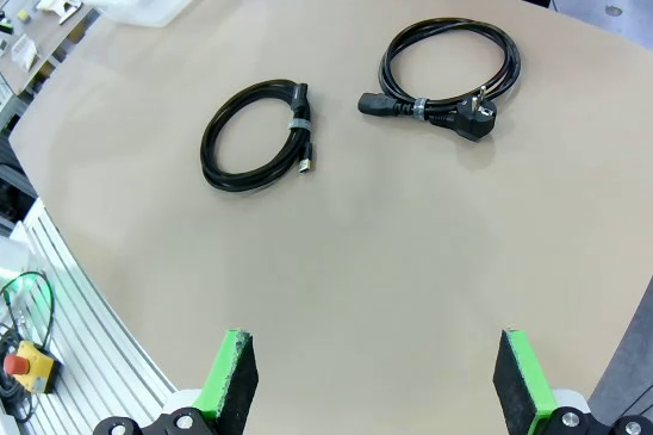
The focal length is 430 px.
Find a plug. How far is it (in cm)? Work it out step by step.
Pixel: (474, 118)
Edges: (456, 108), (494, 127)
Apparent size = √((494 - 456)² + (127 - 108)²) = 42 px
True size ≈ 3.9 cm
Distance = focal length · true size / apparent size = 430 · 3.9 / 42 = 39.9 cm
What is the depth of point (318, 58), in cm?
49.7
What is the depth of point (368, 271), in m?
0.38
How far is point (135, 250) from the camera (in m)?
0.48
